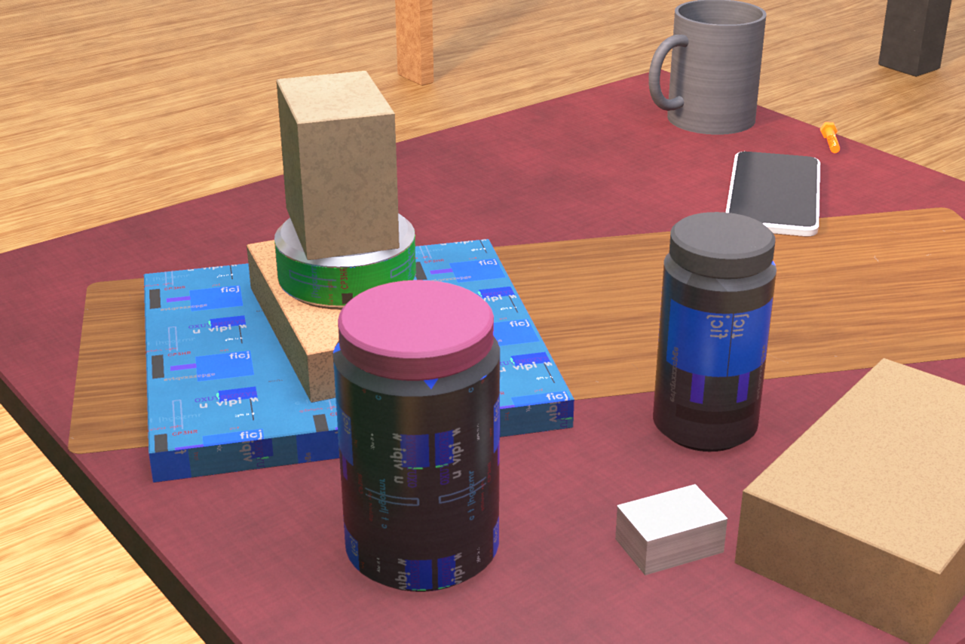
the bolt near (831, 136) distance from lens - 1.170 m
the box near (339, 164) depth from viewpoint - 0.764 m
closer to camera (the block near (670, 529) vs the surface at (304, 302)) - The block near (670, 529)
nearest to cam (the surface at (358, 24)|the jar near (418, 433)) - The jar near (418, 433)
distance the box near (339, 164) to the jar near (418, 433) - 0.209 m
depth reading for the surface at (19, 159) - 2.816 m
distant one of the surface at (392, 182), the surface at (767, 508) - The surface at (392, 182)
